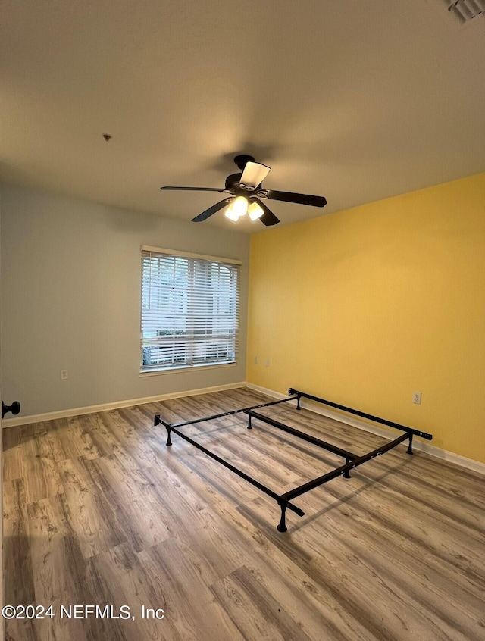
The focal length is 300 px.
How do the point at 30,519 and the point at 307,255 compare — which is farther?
the point at 307,255

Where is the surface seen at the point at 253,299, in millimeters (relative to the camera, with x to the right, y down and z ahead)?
(179, -340, 4871)

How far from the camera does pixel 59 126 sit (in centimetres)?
199

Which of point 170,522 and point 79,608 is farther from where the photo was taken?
point 170,522

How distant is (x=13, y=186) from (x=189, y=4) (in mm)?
2819

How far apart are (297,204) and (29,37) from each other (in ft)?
8.56

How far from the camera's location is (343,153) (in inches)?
88.3

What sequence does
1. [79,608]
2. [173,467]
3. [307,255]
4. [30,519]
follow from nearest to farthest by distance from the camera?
[79,608]
[30,519]
[173,467]
[307,255]

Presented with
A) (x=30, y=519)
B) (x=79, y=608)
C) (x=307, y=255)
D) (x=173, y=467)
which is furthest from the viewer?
(x=307, y=255)

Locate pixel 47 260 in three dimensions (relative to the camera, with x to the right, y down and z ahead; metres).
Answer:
(-2.13, -0.66, 3.26)

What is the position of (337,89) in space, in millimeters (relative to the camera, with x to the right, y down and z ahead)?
(507, -1235, 1594)

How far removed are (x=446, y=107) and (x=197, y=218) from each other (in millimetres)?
1848

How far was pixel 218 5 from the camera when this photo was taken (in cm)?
118

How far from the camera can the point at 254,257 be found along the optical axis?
484 cm

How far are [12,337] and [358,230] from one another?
390 cm

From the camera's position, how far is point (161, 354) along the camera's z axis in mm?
4152

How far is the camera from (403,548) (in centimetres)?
168

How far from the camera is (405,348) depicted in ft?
9.91

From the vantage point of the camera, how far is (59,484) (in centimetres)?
217

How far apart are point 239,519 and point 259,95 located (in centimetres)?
251

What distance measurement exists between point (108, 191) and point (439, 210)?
3.27 m

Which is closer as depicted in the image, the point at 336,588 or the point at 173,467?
the point at 336,588

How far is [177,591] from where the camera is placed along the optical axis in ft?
4.56
